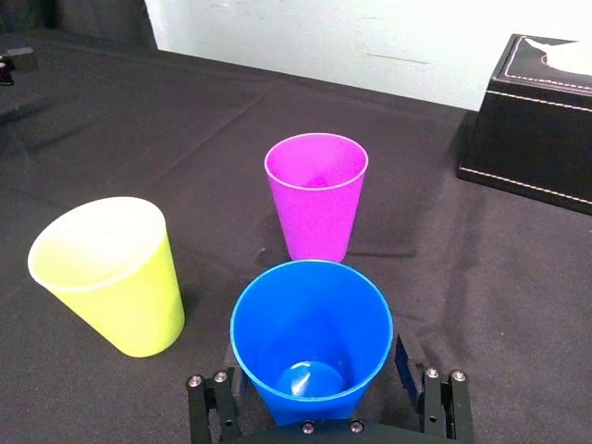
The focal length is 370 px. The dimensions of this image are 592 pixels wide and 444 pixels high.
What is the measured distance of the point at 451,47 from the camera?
64.3cm

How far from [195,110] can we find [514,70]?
34.7 centimetres

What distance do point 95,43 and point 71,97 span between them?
23.7cm

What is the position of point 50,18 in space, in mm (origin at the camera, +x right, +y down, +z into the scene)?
(-517, -434, 750)

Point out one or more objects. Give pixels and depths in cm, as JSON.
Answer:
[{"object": "blue cup", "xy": [312, 339], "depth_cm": 19.9}]

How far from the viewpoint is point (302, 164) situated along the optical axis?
25.9 centimetres

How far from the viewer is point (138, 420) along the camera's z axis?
19.5 centimetres

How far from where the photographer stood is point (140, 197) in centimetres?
33.4

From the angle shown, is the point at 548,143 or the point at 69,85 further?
the point at 69,85

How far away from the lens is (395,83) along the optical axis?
2.407 ft

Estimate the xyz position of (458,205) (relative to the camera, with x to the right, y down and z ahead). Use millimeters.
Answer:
(139, -19, 317)

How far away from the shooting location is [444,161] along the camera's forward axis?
14.39 inches

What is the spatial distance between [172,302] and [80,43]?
2.198ft

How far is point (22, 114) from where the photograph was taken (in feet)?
1.503

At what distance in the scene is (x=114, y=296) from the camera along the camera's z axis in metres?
0.165

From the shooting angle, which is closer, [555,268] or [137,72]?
[555,268]

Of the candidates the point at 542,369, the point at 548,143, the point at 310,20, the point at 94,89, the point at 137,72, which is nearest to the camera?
the point at 542,369

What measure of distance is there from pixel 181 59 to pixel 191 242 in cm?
42.3
